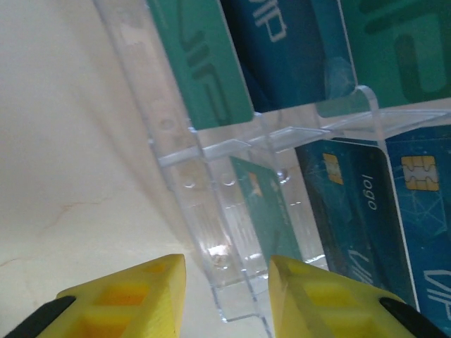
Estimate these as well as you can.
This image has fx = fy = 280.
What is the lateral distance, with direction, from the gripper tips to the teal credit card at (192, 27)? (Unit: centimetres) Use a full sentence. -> Lining my fingers up with the teal credit card at (192, 27) takes a sideways move of 1.4 cm to the left.
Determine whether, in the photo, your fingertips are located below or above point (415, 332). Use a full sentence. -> In the photo, the fingertips are above point (415, 332).
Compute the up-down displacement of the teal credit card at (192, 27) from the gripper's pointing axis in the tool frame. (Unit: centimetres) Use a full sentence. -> According to the wrist camera, the teal credit card at (192, 27) sits relative to the claw's center line at 7.3 cm up.
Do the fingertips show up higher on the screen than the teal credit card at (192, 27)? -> No.
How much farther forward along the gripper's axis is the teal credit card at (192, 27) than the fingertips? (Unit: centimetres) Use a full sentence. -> The approach depth from the fingertips to the teal credit card at (192, 27) is about 4.8 cm.
